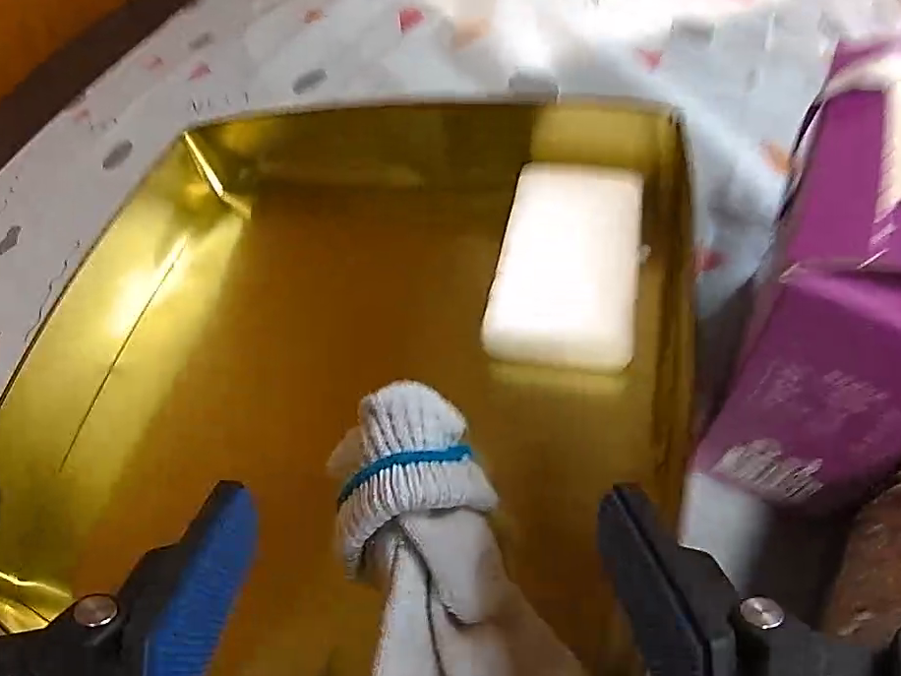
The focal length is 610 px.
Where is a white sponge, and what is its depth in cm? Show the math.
Location: (566, 269)
Edge pixels: (499, 258), (639, 274)
Size in the image = sqrt((639 - 499)^2 + (274 - 258)^2) = 141 px
Real size ≈ 5.8 cm
Distance = focal length * real size / size in the image = 610 * 5.8 / 141 = 25.1 cm
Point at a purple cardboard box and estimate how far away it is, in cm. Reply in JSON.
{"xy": [873, 318], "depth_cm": 10.0}
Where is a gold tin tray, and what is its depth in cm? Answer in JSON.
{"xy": [264, 347], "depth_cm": 28.1}
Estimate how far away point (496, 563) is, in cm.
17.2
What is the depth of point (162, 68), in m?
0.535
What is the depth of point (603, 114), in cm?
25.4
